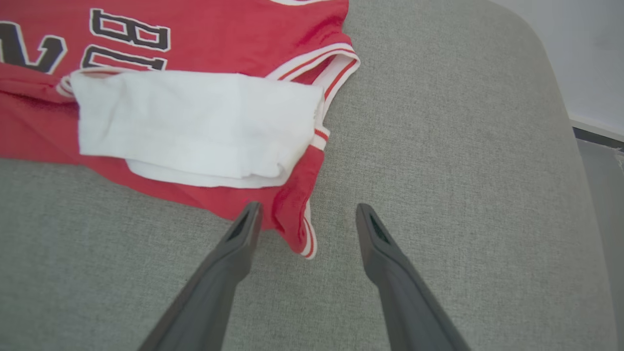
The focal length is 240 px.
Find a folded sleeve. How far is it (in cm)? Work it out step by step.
Position in the image: (194, 121)
Opposite edges: (78, 124), (313, 134)
Span in pixels = √((313 − 78)² + (134 − 124)²) = 235 px
Real span ≈ 11.4 cm
Distance = focal length × real span / span in pixels = 240 × 11.4 / 235 = 11.6 cm
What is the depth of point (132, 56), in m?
0.170
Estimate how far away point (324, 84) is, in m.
0.184
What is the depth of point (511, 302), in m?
0.165
